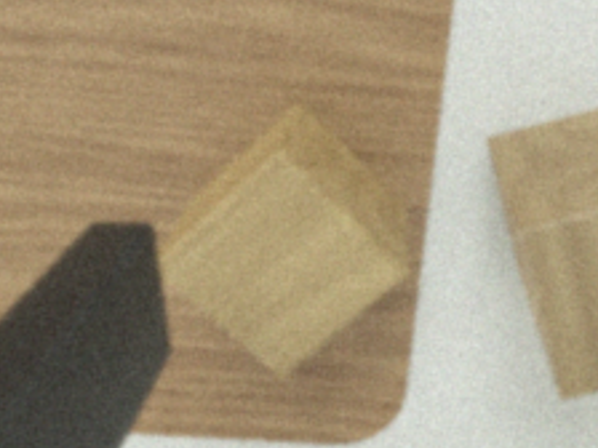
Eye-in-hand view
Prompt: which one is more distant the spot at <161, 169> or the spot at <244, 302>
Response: The spot at <161, 169>

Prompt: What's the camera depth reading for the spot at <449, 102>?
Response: 15.6 cm

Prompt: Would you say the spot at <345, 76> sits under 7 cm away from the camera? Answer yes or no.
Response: No

